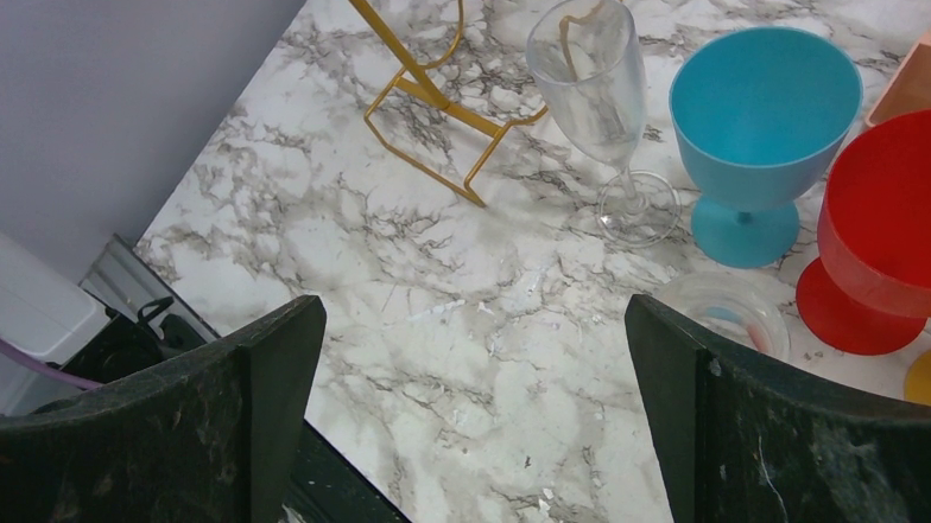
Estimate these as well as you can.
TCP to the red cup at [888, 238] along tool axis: 0.098 metres.
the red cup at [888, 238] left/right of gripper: Right.
